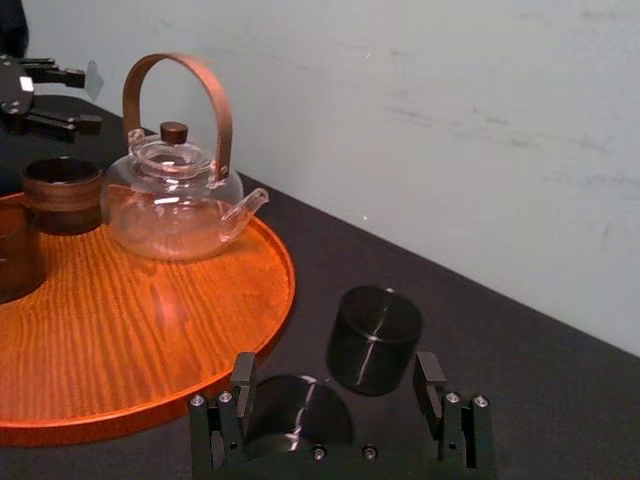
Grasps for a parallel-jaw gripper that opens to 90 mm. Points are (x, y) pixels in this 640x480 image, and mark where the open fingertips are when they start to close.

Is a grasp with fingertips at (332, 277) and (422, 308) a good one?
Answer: No

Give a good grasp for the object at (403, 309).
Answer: [[321, 321], [424, 360]]

